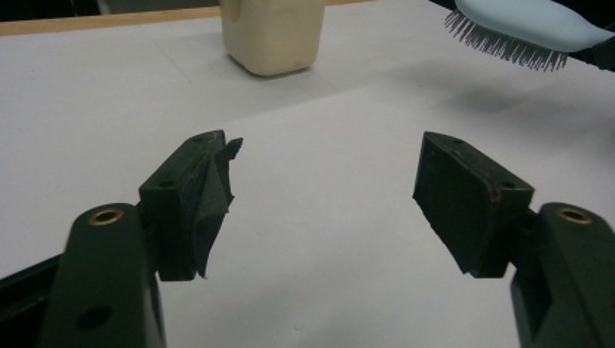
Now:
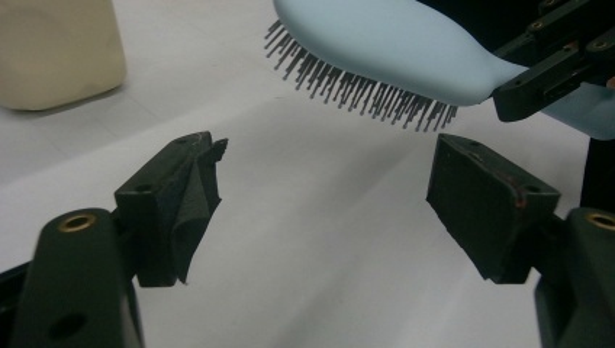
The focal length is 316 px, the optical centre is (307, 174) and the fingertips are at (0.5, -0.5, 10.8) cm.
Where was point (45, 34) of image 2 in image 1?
[290, 23]
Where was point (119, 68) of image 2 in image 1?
[316, 53]
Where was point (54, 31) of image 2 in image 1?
[295, 22]
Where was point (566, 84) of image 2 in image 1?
out of view
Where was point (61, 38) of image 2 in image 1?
[296, 27]
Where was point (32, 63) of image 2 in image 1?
[278, 41]
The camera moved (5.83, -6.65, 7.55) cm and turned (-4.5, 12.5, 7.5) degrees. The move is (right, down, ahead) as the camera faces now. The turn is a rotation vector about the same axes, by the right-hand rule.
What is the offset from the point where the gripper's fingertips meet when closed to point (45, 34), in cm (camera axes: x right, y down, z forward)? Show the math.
Same point in image 1: (290, 23)
Lens distortion: small
With the camera's turn undone = (290, 23) rotated by (4.5, -12.5, -7.5) degrees = (193, -8)
Parallax in x = 193 − 45 = 148 px
Pixels from centre = 193 − 307 = -114 px
Depth = (focal length × move right − pixels from centre × move ahead) / parallax = (316 × 5.83 − (-114) × 7.55) / 148 = (1842.28 − (-860.7)) / 148 = 2702.98 / 148 = 18.3 cm
Right of the camera ≈ -15.4 cm
Down from the camera ≈ -8.2 cm
Offset = (right, down, depth) − fingertips = (-15.4, -8.2, 18.3) − (0.5, -0.5, 10.8) = (-15.9, -7.7, 7.5) cm
Between the fingers? no
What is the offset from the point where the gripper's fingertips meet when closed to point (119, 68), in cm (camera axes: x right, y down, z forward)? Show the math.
Same point in image 1: (316, 53)
Lens distortion: small
With the camera's turn undone = (316, 53) rotated by (4.5, -12.5, -7.5) degrees = (227, 25)
Parallax in x = 227 − 119 = 108 px
Pixels from centre = 227 − 307 = -80 px
Depth = (focal length × move right − pixels from centre × move ahead) / parallax = (316 × 5.83 − (-80) × 7.55) / 108 = (1842.28 − (-604)) / 108 = 2446.28 / 108 = 22.7 cm
Right of the camera ≈ -13.7 cm
Down from the camera ≈ -7.6 cm
Offset = (right, down, depth) − fingertips = (-13.7, -7.6, 22.7) − (0.5, -0.5, 10.8) = (-14.2, -7.1, 11.9) cm
Between the fingers? no
